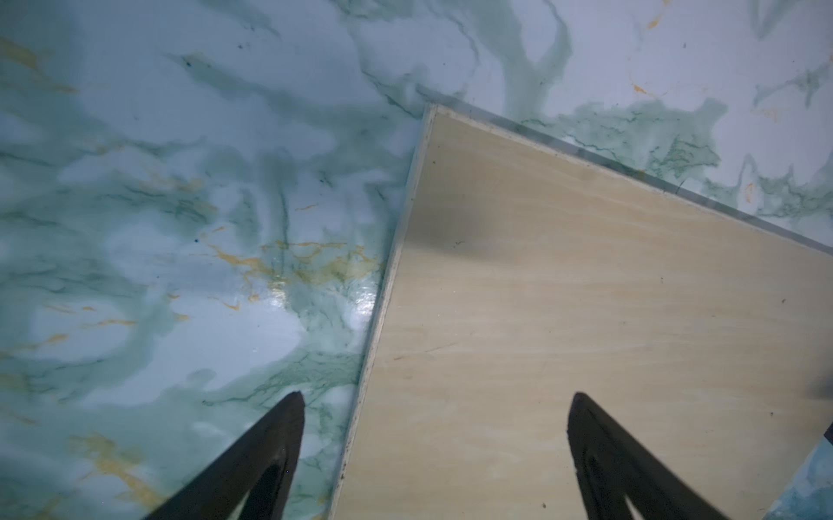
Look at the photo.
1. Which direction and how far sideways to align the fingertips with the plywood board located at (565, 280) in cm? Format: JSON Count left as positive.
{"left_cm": -7.2}
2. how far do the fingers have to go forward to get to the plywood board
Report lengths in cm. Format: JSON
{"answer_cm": 6.9}
